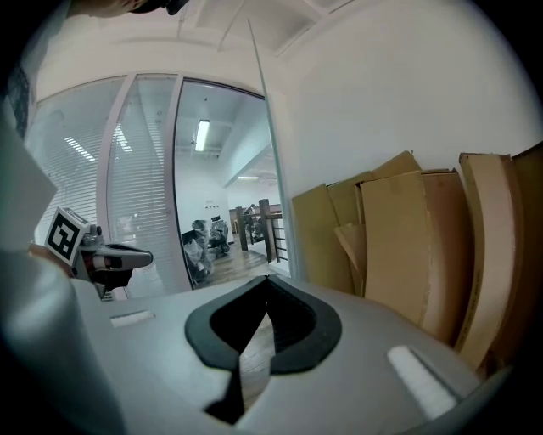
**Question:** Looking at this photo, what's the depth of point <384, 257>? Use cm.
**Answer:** 44.0 centimetres

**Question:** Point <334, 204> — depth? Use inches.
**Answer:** 31.6 inches

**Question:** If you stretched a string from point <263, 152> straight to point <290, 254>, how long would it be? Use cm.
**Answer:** 180.1 centimetres

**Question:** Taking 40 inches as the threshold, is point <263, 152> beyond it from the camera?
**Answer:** yes

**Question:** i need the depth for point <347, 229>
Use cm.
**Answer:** 60.3 centimetres

